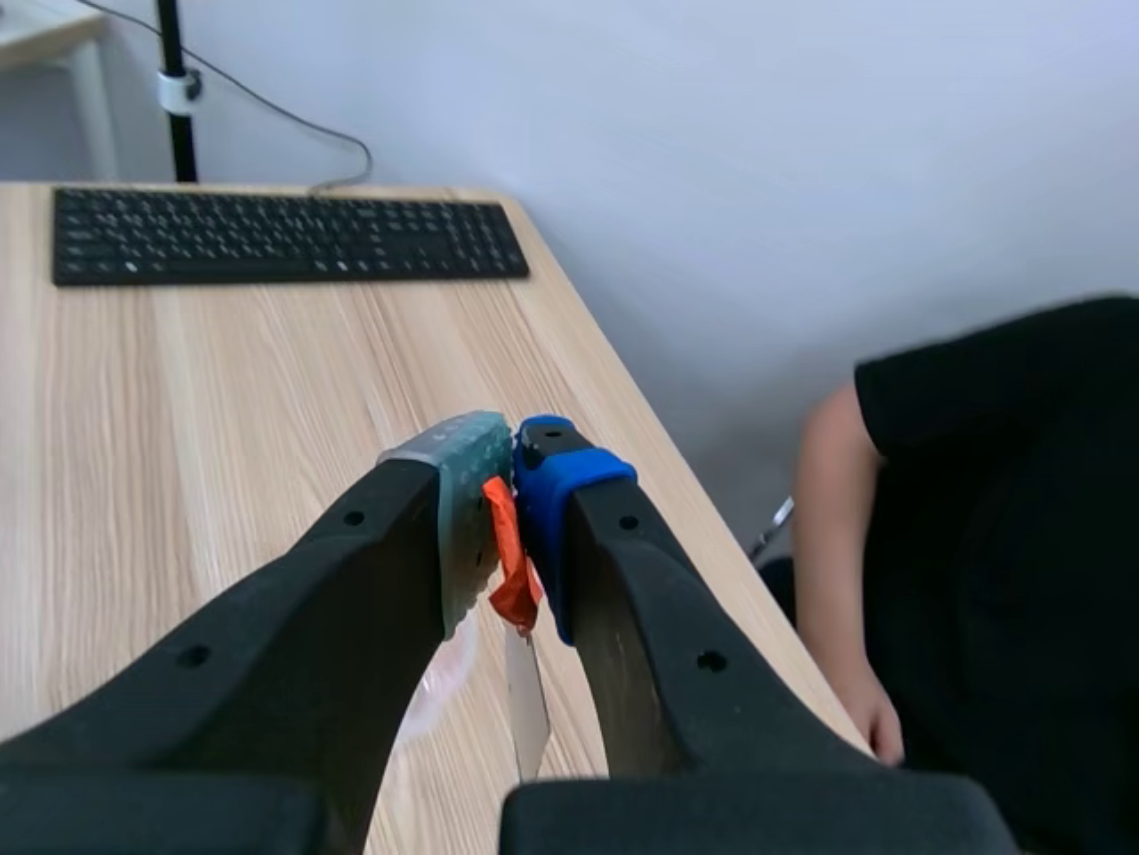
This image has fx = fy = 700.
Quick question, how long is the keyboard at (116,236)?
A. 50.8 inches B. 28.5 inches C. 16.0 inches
C
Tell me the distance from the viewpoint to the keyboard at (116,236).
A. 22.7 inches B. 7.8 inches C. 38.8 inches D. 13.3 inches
A
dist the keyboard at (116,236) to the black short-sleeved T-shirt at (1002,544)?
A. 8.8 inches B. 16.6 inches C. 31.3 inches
C
